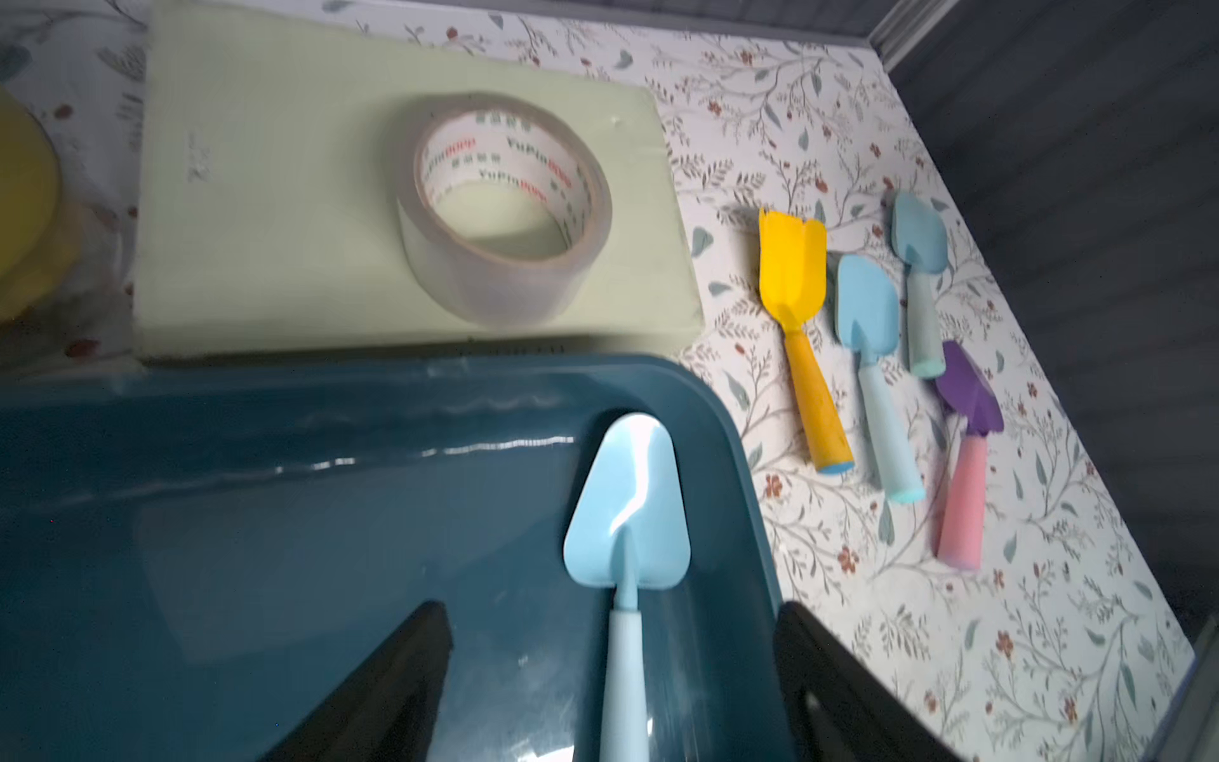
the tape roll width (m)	0.096
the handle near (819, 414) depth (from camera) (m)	0.305
